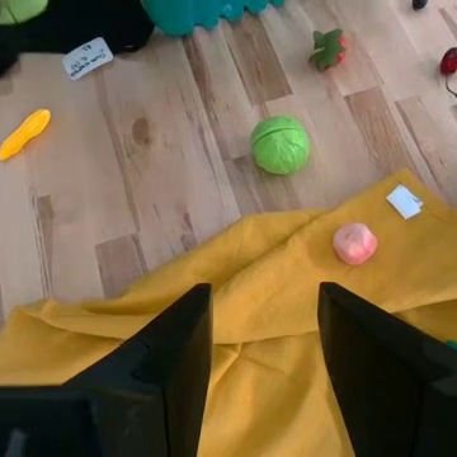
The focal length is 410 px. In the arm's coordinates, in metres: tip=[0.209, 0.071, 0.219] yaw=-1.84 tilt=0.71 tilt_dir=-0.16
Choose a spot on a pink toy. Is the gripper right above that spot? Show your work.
Pink toy: pixel (354, 239)
Where the gripper would land: (272, 350)
Error right in the image ≈ 0.065 m
Error up in the image ≈ 0.079 m
Image right, in the arm's axes = (cos(yaw), sin(yaw)) = (cos(-1.84), sin(-1.84)) = (-0.266, -0.964)
Image up, in the arm's axes = (-sin(yaw), cos(yaw)) = (0.964, -0.266)
Move = error right × image right + error up × image up = 0.065 × (-0.266, -0.964) + 0.079 × (0.964, -0.266) = (0.059, -0.084) m
Goal = tip + move = (0.209, 0.071) + (0.059, -0.084) = (0.268, -0.013) m
Length of the move = √(0.059² + (-0.084)²) = 0.103 m
Lined up (within 0.02 m)? 0.103 ≥ 0.02, so no
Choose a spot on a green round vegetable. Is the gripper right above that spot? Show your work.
Green round vegetable: pixel (281, 147)
Where the gripper would land: (272, 350)
Error right in the image ≈ 0.013 m
Error up in the image ≈ 0.161 m
Image right, in the arm's axes = (cos(yaw), sin(yaw)) = (cos(-1.84), sin(-1.84)) = (-0.266, -0.964)
Image up, in the arm's axes = (-sin(yaw), cos(yaw)) = (0.964, -0.266)
Move = error right × image right + error up × image up = 0.013 × (-0.266, -0.964) + 0.161 × (0.964, -0.266) = (0.152, -0.055) m
Goal = tip + move = (0.209, 0.071) + (0.152, -0.055) = (0.361, 0.016) m
Length of the move = √(0.152² + (-0.055)²) = 0.162 m
Lined up (within 0.02 m)? 0.162 ≥ 0.02, so no
